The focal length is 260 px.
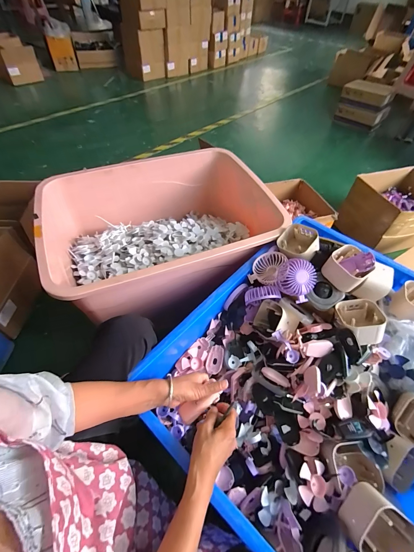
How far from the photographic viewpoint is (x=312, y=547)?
43.6cm

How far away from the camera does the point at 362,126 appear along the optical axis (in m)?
2.133

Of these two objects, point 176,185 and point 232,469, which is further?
point 176,185

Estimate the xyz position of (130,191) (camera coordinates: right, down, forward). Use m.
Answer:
(-0.285, -0.315, 0.960)

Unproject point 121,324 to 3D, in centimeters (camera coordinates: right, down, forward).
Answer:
(-16.5, 9.4, 49.4)

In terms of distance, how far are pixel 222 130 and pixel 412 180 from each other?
1352 millimetres

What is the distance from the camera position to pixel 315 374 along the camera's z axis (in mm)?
543

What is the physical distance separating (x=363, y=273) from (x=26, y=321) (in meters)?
1.108

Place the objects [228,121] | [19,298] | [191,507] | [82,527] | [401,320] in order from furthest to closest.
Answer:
[228,121], [19,298], [401,320], [191,507], [82,527]

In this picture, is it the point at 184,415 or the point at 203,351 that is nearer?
the point at 184,415

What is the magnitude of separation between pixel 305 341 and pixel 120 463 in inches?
16.25

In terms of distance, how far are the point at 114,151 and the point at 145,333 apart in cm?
168.8

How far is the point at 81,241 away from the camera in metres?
0.885

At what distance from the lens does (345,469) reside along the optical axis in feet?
1.559

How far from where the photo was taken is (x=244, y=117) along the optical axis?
6.878 ft

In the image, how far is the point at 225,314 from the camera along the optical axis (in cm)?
67.7

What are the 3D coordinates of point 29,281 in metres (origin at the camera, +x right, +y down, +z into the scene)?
(-0.689, 0.022, 0.995)

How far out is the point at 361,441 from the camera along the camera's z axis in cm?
48.6

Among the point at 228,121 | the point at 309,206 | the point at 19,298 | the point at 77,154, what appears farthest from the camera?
the point at 228,121

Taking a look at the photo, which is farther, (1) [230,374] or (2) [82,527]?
(1) [230,374]

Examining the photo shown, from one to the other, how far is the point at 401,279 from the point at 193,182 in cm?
74.2

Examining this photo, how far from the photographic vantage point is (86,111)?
6.875 ft

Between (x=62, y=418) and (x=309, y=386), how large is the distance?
17.80 inches
